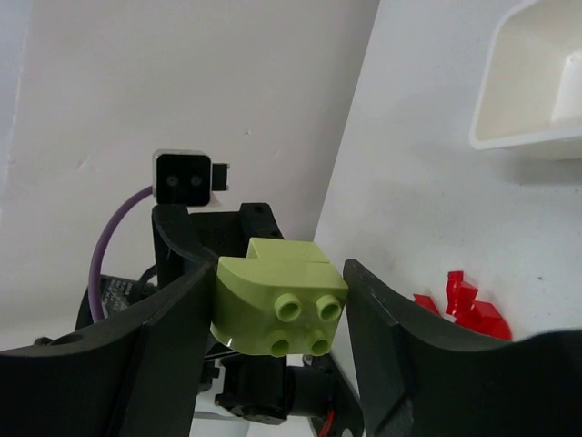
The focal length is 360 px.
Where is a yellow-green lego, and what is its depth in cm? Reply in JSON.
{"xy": [279, 296], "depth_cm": 12.3}
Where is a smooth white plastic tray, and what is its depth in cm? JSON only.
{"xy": [528, 111], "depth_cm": 25.4}
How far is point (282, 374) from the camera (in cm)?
44.7
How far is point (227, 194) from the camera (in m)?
0.711
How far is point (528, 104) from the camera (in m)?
0.253
